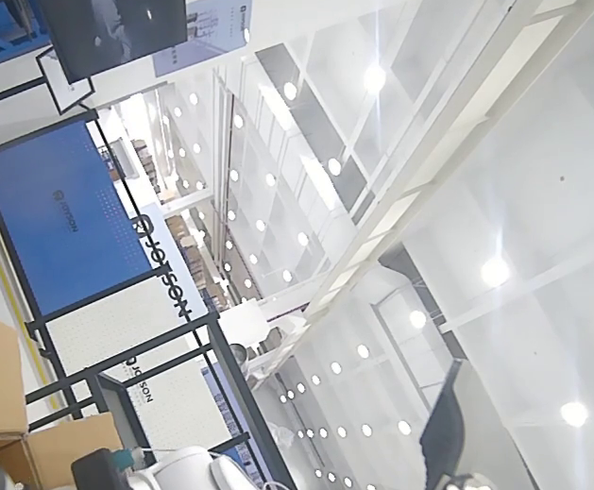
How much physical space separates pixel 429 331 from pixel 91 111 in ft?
15.643

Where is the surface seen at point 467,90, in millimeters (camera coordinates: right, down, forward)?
(1590, -1424, 4868)

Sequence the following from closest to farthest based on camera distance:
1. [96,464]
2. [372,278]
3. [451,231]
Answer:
[96,464]
[451,231]
[372,278]

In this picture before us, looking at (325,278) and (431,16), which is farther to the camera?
(325,278)

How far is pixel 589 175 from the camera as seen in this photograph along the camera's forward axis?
15.250ft

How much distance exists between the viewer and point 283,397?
7.263 m

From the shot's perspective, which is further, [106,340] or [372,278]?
[372,278]

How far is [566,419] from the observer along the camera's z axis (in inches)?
193.30

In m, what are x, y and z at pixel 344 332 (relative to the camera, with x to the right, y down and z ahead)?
(0.762, 1.385, 7.275)

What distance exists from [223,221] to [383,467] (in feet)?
14.667

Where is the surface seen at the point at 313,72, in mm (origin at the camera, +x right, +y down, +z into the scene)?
(155, -1885, 5581)

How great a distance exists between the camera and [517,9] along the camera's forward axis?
4529mm

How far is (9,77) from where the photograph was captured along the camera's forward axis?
2.997 m

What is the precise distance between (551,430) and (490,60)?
384.0 cm

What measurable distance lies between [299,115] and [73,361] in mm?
4290

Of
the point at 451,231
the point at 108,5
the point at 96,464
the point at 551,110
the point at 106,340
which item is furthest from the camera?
the point at 451,231

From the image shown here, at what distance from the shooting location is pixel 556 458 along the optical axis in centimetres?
497.5

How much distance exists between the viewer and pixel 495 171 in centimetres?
530.1

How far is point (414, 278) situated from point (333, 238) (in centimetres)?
121.1

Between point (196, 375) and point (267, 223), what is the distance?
409.6cm

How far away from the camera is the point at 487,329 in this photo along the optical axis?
18.161ft

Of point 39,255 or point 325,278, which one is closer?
point 39,255

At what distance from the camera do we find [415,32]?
523.4 centimetres
